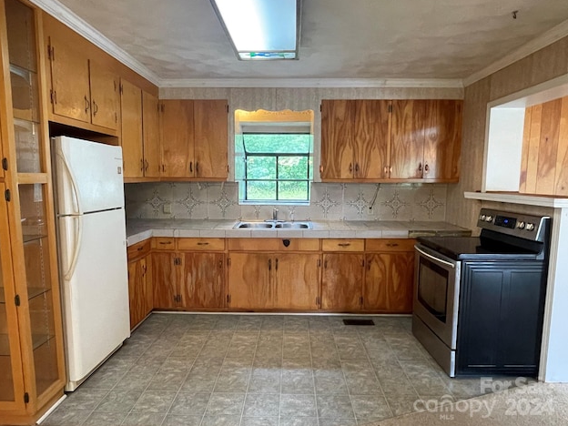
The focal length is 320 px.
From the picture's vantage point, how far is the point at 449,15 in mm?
2015

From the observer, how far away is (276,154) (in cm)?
405

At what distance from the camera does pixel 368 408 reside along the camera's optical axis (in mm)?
1975

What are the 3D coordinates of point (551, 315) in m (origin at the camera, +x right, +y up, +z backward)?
(1.82, -0.70, -2.20)

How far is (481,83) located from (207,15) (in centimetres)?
259

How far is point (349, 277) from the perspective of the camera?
3.28 meters

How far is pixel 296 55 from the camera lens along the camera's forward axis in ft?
7.31

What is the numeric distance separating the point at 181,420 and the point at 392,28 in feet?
9.28

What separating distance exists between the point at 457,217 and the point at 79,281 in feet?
11.5

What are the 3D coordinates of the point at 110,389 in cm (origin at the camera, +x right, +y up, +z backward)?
(-115, -117, -214)

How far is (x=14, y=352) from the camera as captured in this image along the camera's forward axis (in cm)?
176

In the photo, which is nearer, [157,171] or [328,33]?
[328,33]

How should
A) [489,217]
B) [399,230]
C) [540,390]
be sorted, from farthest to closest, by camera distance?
[399,230] → [489,217] → [540,390]

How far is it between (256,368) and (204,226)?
1.53 meters

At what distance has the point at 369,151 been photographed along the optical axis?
136 inches

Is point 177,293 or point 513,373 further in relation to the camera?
point 177,293

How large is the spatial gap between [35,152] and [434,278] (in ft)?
9.36

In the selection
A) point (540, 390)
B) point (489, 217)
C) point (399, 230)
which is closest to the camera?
point (540, 390)

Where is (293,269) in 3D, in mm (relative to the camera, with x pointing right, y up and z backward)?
(96, -577, -3270)

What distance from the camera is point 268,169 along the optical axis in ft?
13.3

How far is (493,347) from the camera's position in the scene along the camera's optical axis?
226 centimetres

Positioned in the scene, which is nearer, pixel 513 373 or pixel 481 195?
pixel 513 373

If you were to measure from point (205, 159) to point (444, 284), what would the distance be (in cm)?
260
